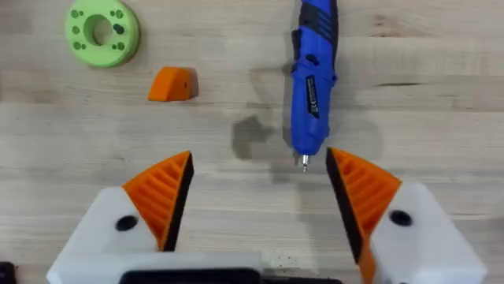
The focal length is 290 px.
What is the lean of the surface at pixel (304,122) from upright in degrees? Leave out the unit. 78
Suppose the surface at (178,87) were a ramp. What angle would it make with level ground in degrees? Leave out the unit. 87
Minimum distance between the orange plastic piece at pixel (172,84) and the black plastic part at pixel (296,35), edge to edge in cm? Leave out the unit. 12.8
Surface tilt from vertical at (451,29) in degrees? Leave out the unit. 90
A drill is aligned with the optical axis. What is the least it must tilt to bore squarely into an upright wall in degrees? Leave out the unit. 79
